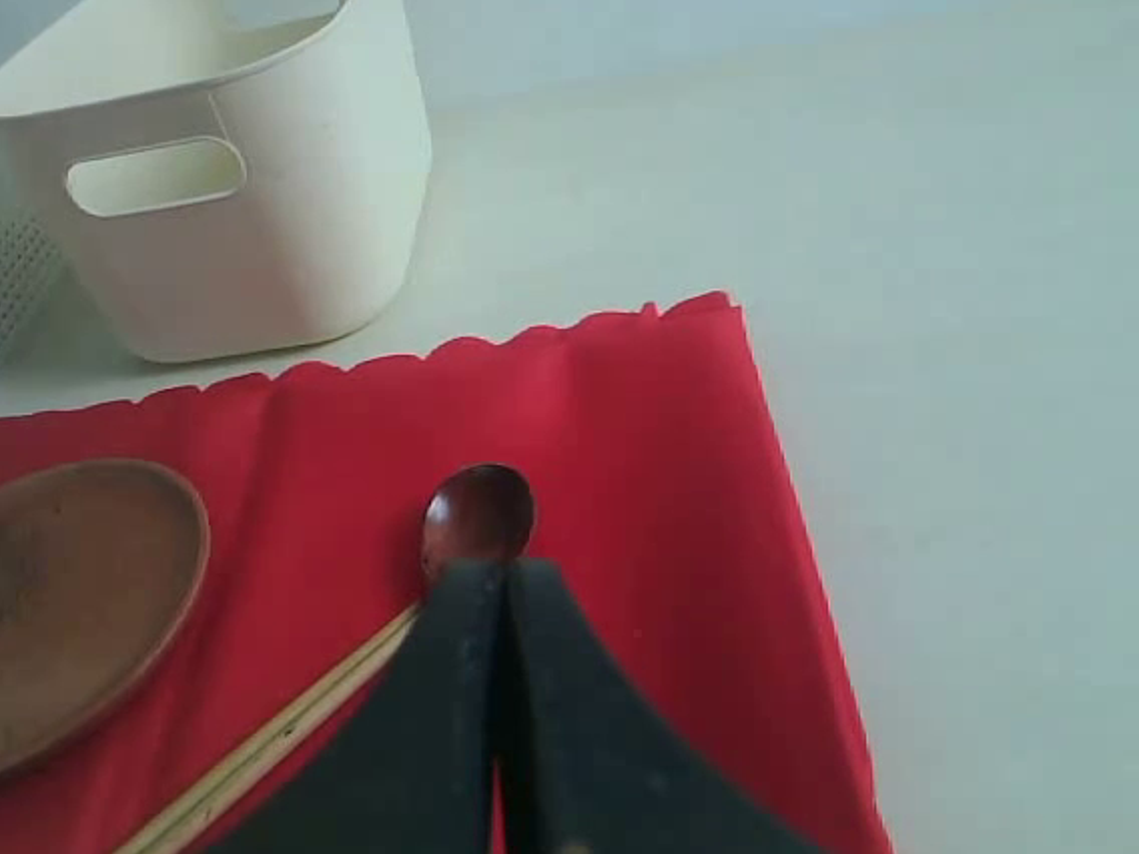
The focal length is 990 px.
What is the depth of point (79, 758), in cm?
31.8
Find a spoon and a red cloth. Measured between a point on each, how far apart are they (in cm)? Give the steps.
Spoon: at (482, 508), depth ≈ 35.7 cm
Red cloth: at (632, 417), depth ≈ 38.3 cm
Gap in the image plane ≈ 6.6 cm
Depth gap = 38.3 - 35.7 = 2.6 cm
Distance = √(gap in the image plane² + depth gap²) = √(6.6² + 2.6²) = 7.1 cm
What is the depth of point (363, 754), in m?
0.075
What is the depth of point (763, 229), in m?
0.484
